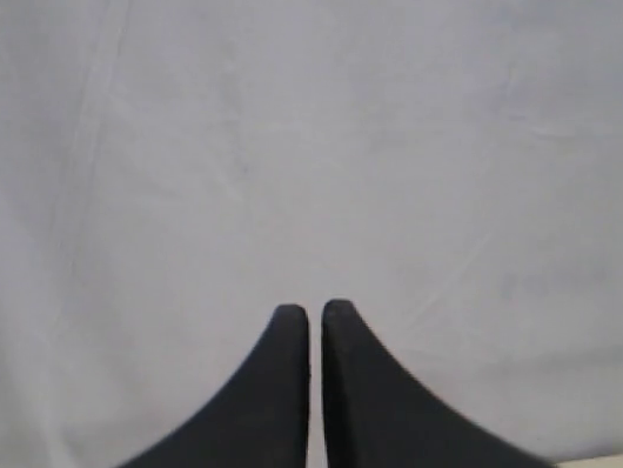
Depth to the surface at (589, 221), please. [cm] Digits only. 52.6
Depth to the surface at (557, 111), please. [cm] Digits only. 49.6
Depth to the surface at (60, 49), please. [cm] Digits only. 46.3
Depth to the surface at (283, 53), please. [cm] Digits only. 47.0
